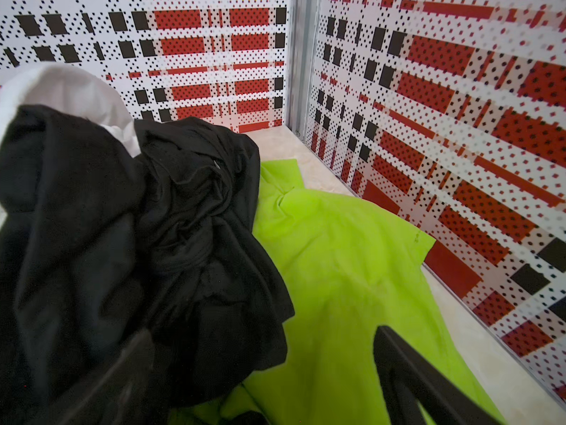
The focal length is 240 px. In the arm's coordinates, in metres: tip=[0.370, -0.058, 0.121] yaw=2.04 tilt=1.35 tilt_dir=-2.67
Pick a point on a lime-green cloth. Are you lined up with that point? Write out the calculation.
Lime-green cloth: pixel (345, 264)
Going straight down, the gripper lands at: (263, 400)
Offset right in the image: about 0.075 m
Offset up in the image: about 0.095 m
Image right, in the arm's axes = (cos(yaw), sin(yaw)) = (cos(2.04), sin(2.04)) = (-0.452, 0.892)
Image up, in the arm's axes = (-sin(yaw), cos(yaw)) = (-0.892, -0.452)
Move = offset right * image right + offset up * image up = 0.075 * (-0.452, 0.892) + 0.095 * (-0.892, -0.452) = (-0.119, 0.024) m
New position = tip + move = (0.370, -0.058) + (-0.119, 0.024) = (0.251, -0.034) m
Distance to move = sqrt((-0.119)^2 + 0.024^2) = 0.121 m
Lined up (within 0.02 m)? 0.121 >= 0.02, so no
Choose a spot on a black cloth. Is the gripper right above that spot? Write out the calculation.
Black cloth: pixel (127, 239)
Going straight down, the gripper lands at: (263, 400)
Offset right in the image: about -0.066 m
Offset up in the image: about 0.040 m
Image right, in the arm's axes = (cos(yaw), sin(yaw)) = (cos(2.04), sin(2.04)) = (-0.452, 0.892)
Image up, in the arm's axes = (-sin(yaw), cos(yaw)) = (-0.892, -0.452)
Move = offset right * image right + offset up * image up = -0.066 * (-0.452, 0.892) + 0.040 * (-0.892, -0.452) = (-0.006, -0.077) m
New position = tip + move = (0.370, -0.058) + (-0.006, -0.077) = (0.364, -0.135) m
Distance to move = sqrt((-0.006)^2 + (-0.077)^2) = 0.077 m
Lined up (within 0.02 m)? 0.077 >= 0.02, so no
